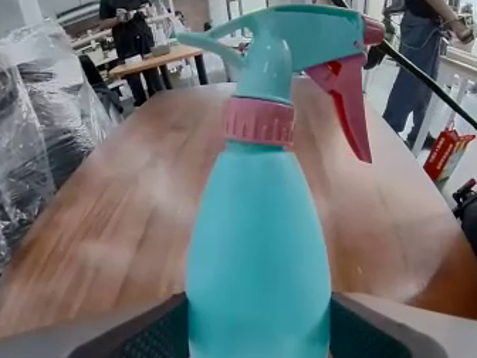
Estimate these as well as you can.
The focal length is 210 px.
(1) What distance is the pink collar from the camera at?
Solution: Approximately 7.2 centimeters
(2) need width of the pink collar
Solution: Approximately 1.5 centimeters
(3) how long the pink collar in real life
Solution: Approximately 2.6 centimeters
